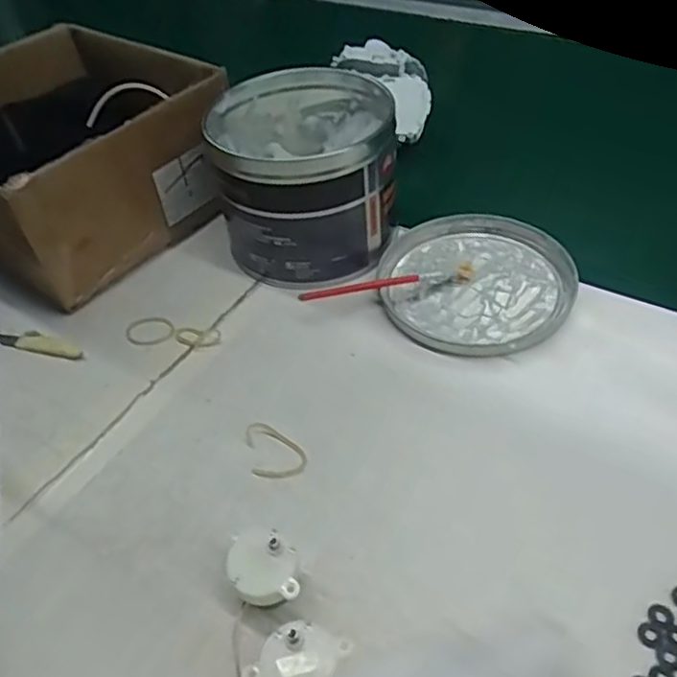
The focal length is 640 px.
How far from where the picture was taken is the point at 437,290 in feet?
1.453

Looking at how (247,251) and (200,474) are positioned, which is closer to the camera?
(200,474)

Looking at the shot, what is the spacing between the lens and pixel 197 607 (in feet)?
0.992

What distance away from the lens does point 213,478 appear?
35.1cm

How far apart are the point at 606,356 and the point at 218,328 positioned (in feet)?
0.819

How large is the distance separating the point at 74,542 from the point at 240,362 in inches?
5.47

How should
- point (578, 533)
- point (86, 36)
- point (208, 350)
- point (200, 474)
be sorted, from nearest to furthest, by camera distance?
point (578, 533) → point (200, 474) → point (208, 350) → point (86, 36)

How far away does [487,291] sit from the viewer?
0.438 m

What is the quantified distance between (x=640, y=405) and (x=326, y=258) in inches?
8.58

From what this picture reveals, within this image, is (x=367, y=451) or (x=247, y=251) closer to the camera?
(x=367, y=451)

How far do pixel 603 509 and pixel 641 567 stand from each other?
1.31 inches

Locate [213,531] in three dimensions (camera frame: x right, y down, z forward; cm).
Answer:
(-6.4, 9.9, 32.9)

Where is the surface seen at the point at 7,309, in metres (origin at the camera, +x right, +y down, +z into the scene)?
(-0.244, -0.022, 0.472)

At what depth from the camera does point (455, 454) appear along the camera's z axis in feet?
1.154

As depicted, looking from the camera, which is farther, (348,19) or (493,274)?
(348,19)

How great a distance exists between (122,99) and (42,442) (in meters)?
0.304

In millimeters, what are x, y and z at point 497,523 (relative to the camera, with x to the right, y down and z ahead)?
(80, 93, 324)

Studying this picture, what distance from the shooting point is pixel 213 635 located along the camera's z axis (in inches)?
11.58

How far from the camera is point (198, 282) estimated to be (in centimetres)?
47.0

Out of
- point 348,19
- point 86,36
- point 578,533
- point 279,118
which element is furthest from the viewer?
point 348,19

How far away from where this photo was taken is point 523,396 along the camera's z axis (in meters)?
0.376

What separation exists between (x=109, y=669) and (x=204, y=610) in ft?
0.153

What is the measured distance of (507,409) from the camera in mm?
369
